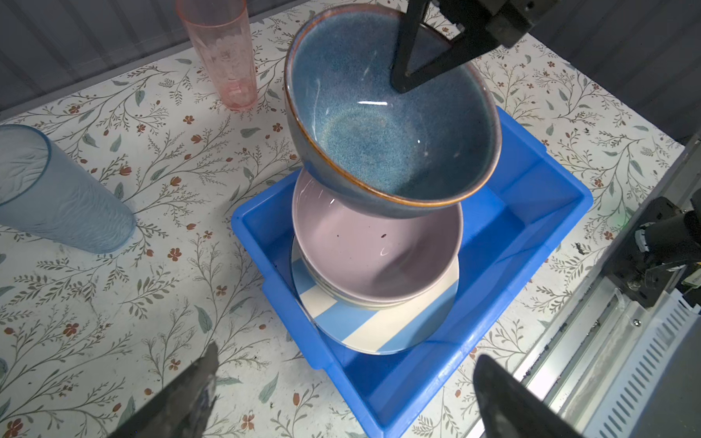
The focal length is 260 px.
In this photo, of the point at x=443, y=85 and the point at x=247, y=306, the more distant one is the point at x=247, y=306.
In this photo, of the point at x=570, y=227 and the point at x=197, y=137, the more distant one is the point at x=197, y=137.
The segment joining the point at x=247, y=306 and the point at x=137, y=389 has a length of 0.135 meters.
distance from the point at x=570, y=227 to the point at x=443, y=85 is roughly 0.231 meters
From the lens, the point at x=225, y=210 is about 0.370 meters away.
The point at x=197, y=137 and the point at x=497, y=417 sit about 0.471 meters from each other.
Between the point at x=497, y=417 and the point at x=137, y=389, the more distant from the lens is the point at x=137, y=389.
